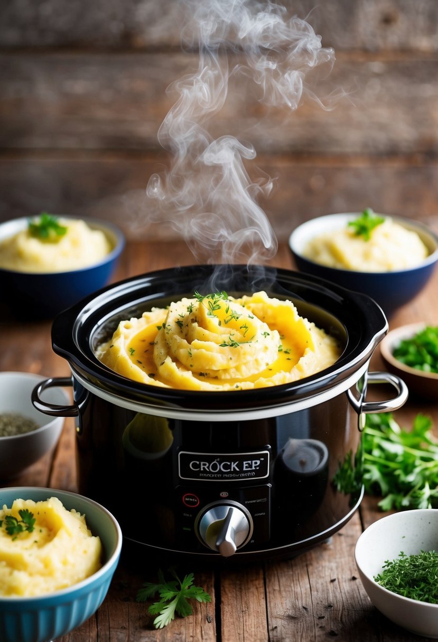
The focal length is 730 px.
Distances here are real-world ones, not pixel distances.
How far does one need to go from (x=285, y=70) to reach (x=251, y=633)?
3.56 metres

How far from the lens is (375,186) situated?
5.07 meters

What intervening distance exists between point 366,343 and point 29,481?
1.35 meters

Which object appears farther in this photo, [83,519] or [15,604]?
[83,519]

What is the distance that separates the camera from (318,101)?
473 cm

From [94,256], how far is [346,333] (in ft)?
6.16

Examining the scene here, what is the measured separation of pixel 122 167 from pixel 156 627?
346cm

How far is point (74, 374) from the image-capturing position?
2137 mm

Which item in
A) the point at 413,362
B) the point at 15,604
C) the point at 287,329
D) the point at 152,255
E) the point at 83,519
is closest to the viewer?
the point at 15,604

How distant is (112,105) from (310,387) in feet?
10.9

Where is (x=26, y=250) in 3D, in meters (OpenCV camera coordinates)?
(-0.97, -0.36, 3.68)

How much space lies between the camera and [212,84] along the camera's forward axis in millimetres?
4941

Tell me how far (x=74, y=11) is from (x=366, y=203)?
2.29 m

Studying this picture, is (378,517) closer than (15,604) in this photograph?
No

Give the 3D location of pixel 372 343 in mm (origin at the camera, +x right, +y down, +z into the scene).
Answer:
(444, 66, 2113)

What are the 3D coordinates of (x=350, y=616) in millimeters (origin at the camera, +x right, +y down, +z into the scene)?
(365, 821, 2031)

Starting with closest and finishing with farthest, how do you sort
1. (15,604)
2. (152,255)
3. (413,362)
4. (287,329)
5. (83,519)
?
(15,604) → (83,519) → (287,329) → (413,362) → (152,255)

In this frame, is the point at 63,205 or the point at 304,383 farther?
the point at 63,205

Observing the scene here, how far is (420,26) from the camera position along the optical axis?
4547 millimetres

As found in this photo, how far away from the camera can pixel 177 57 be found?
458 cm

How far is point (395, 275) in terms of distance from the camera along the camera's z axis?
3475 mm

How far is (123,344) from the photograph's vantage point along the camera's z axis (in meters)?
2.30

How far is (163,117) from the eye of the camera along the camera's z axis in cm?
475
